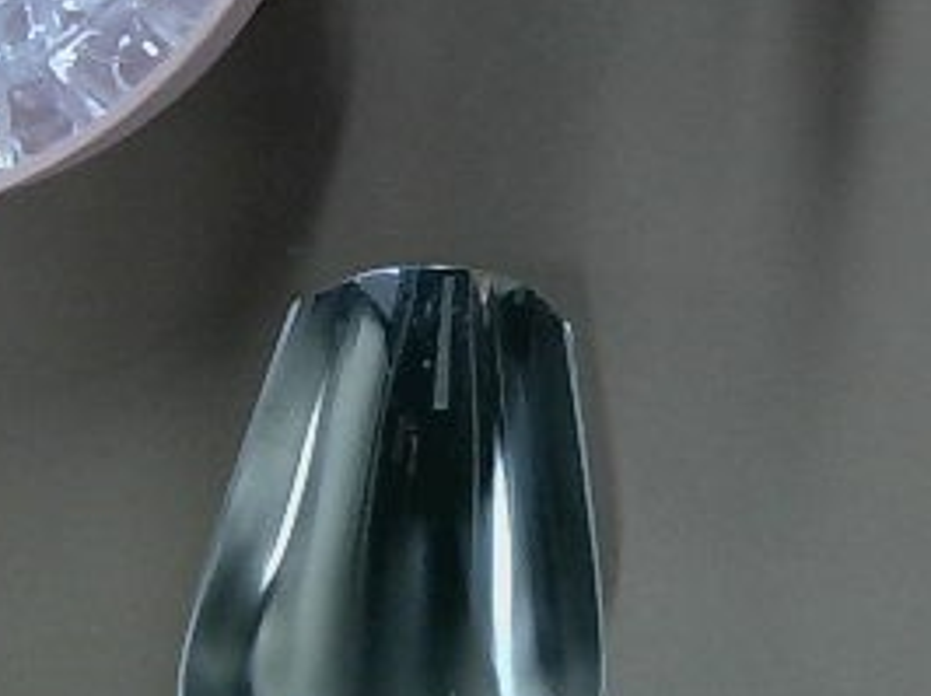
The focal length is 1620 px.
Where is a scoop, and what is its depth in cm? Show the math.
Position in the image: (393, 624)
Edge pixels: (187, 641), (600, 641)
Apparent size = 600 - 187 = 413 px
Real size: about 9.5 cm
Distance = focal length * real size / apparent size = 1620 * 9.5 / 413 = 37.3 cm
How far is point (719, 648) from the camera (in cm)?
41.0
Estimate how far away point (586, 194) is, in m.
0.421
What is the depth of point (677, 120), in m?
0.422
